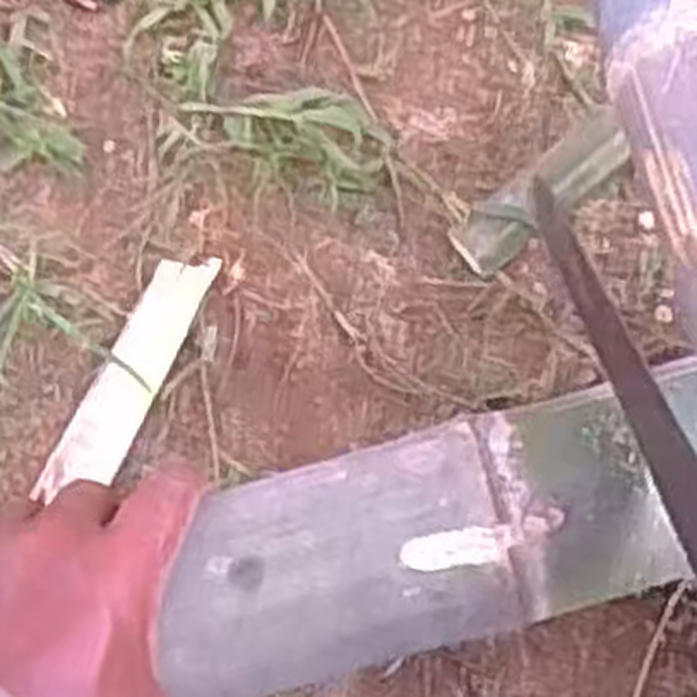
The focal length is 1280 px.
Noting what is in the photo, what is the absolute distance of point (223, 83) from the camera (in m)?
0.810

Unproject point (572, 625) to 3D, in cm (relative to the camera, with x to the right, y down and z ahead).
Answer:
(11.7, 14.5, 66.4)

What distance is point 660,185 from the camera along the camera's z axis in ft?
2.070

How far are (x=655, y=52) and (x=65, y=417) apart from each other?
0.366 meters

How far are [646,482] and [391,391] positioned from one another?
261mm

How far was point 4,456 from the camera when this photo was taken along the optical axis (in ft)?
2.322

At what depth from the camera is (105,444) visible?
0.706 metres

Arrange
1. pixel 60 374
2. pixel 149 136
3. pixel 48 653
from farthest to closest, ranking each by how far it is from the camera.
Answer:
pixel 149 136 > pixel 60 374 > pixel 48 653

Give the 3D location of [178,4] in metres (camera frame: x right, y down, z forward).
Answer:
(-0.109, -0.220, 0.842)

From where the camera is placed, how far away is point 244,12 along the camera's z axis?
839mm

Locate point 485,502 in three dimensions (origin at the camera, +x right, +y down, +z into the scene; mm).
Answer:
(51, 57, 473)

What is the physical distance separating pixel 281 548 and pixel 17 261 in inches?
13.88

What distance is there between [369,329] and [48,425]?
0.190 m

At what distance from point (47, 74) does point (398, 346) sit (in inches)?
11.45

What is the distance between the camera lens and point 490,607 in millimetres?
481

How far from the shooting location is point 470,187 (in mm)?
782

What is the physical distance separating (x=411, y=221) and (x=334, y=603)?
346mm

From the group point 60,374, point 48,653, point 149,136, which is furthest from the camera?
point 149,136

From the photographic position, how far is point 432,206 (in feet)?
2.537

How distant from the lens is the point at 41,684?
420 millimetres

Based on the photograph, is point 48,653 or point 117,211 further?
point 117,211
